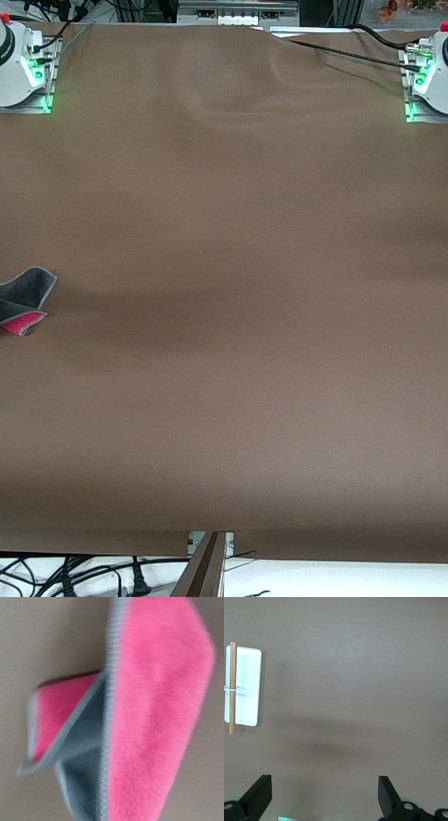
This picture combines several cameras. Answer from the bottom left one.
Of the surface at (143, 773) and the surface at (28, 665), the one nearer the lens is the surface at (143, 773).
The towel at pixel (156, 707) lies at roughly 19.8 centimeters from the camera.
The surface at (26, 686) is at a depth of 29.5 centimeters.
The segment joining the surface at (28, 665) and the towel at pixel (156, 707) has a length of 12.8 centimeters.
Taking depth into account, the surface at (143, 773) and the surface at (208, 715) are 17.1 centimeters apart.
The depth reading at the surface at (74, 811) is 33.4 centimeters.
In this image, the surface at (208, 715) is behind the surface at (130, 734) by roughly 14.7 centimeters.
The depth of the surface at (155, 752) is 18.5 centimeters.
